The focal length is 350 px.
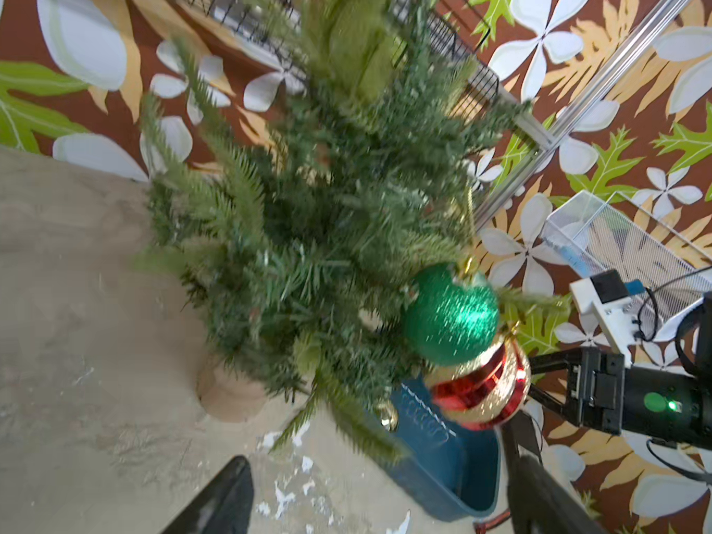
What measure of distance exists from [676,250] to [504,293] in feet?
2.057

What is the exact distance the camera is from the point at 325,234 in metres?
0.232

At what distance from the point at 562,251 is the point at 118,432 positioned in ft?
2.367

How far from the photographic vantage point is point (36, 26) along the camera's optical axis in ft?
1.371

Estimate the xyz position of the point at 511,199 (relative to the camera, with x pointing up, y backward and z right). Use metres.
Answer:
(0.164, -0.892, 0.410)

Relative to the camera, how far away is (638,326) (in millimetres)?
322

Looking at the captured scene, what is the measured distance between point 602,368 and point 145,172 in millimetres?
641

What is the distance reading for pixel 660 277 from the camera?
612 mm

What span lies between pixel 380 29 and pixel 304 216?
109mm

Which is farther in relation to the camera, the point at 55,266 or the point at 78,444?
the point at 55,266

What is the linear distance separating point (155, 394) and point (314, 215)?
261mm

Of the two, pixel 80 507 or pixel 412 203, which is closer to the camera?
pixel 412 203

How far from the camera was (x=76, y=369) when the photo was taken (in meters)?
0.343

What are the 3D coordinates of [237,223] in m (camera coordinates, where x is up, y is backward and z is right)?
(0.025, -0.232, -0.075)

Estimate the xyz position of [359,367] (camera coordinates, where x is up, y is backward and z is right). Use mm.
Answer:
(-68, -252, 4)

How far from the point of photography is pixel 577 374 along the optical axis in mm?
298

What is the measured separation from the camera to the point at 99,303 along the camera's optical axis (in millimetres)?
394

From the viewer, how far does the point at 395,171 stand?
0.685 feet

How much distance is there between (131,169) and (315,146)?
0.466 metres

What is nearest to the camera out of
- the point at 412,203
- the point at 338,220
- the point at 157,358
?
the point at 412,203

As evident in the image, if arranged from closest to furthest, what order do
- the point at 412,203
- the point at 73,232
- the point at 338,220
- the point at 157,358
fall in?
the point at 412,203 → the point at 338,220 → the point at 157,358 → the point at 73,232

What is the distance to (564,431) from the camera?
71.5cm

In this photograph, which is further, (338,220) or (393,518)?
(393,518)
